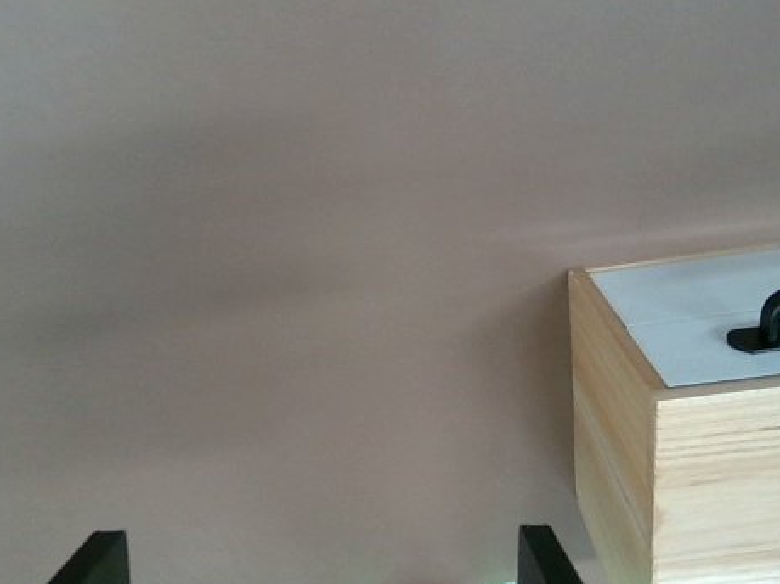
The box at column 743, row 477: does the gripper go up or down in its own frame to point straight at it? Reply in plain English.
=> Shift down.
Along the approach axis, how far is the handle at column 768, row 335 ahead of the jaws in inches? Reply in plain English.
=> Around 9.4 inches forward.
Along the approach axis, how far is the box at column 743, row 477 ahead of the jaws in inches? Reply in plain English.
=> Around 8.6 inches forward.
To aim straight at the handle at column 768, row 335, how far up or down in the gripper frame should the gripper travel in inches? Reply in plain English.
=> Estimate: 0.6 inches up.
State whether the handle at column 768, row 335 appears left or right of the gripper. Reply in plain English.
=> From what I can see, right.
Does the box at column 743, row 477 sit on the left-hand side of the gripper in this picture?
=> no
